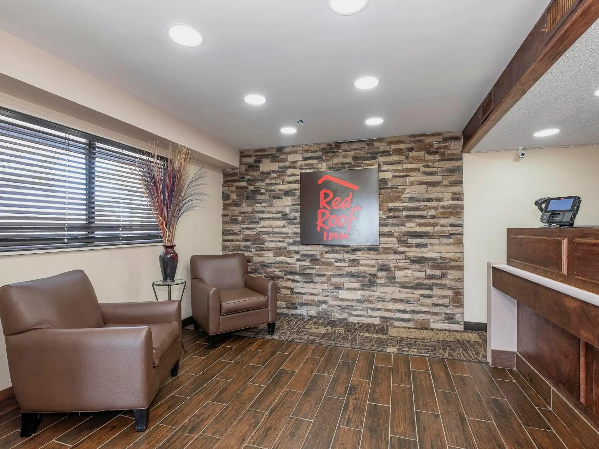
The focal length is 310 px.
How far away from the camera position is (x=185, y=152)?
314cm

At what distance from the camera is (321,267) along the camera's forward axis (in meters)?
4.27

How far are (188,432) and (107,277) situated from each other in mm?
1654

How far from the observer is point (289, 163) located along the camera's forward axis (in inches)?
174

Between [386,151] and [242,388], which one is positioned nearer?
[242,388]

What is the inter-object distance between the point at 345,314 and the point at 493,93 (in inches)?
117

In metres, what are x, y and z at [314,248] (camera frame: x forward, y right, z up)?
(4.30, 0.21, -0.33)

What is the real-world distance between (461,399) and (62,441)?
8.63 feet

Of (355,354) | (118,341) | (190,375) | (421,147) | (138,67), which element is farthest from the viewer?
(421,147)

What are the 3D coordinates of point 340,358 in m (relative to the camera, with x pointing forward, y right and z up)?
(2.97, 0.39, -1.30)

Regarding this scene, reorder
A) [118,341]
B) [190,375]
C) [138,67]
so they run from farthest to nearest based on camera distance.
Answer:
1. [190,375]
2. [138,67]
3. [118,341]

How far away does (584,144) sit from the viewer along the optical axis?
135 inches

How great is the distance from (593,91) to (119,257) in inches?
158

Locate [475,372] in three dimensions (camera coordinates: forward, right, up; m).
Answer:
(2.70, 1.52, -1.28)

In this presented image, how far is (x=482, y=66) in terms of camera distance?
7.20 ft

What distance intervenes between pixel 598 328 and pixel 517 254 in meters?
1.15

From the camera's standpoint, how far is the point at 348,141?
13.6 ft

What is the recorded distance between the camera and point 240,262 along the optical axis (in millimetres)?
4046

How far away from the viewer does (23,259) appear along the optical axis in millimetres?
2149

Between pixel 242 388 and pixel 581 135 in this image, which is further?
pixel 581 135

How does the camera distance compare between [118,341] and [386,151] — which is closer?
[118,341]

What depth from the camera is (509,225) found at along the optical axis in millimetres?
3671

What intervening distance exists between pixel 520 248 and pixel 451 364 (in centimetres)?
122
